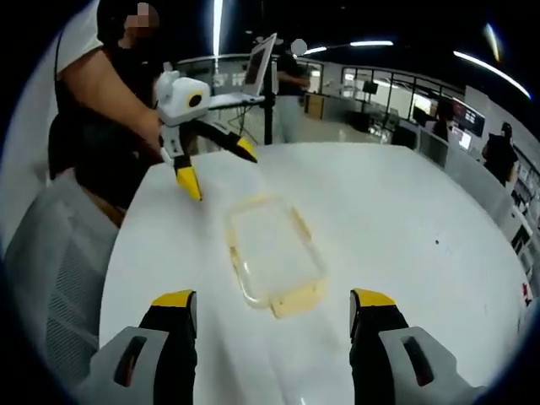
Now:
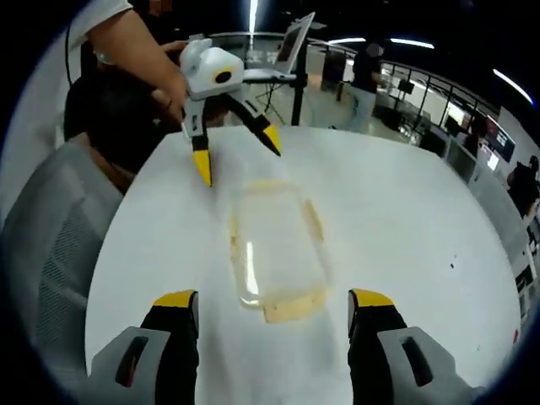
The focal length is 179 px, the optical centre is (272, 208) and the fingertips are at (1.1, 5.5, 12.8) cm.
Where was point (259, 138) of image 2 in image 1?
[234, 153]
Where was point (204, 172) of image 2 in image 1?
[191, 185]
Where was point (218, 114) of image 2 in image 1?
[191, 139]
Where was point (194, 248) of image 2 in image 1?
[196, 264]
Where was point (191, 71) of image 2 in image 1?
[166, 99]
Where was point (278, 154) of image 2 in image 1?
[255, 161]
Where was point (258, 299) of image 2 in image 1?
[263, 297]
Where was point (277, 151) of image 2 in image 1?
[253, 158]
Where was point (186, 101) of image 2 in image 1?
[163, 128]
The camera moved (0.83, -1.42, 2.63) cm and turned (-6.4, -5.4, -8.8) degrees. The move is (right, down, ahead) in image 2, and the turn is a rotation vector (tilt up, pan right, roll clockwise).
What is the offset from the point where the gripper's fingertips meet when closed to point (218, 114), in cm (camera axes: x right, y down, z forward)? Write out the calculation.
Same point in image 1: (191, 139)
Lens distortion: too large to triangulate
Estimated depth ≈ 25.2 cm
Right of the camera ≈ -8.7 cm
Down from the camera ≈ -15.2 cm
From the fingertips = (right, down, depth) − fingertips = (-8.7, -15.2, 25.2) − (1.1, 5.5, 12.8) = (-9.8, -20.7, 12.4) cm
Would the fingertips close on that exact spot? no
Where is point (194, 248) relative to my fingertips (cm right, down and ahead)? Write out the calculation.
Same point in image 1: (196, 264)
Lens distortion: too large to triangulate
Estimated depth ≈ 20.1 cm
Right of the camera ≈ -9.6 cm
Down from the camera ≈ 5.0 cm
From the fingertips = (right, down, depth) − fingertips = (-9.6, 5.0, 20.1) − (1.1, 5.5, 12.8) = (-10.7, -0.5, 7.3) cm
Would the fingertips close on that exact spot? no
